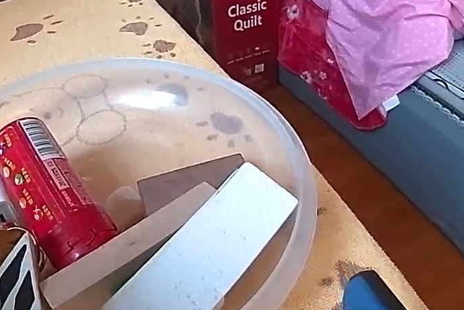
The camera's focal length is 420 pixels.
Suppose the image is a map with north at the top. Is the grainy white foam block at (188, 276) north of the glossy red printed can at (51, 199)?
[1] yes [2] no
2
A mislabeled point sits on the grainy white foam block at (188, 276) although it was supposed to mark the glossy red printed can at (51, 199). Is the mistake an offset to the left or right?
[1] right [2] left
1
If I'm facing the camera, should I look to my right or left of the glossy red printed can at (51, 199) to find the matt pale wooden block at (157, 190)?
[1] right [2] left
2
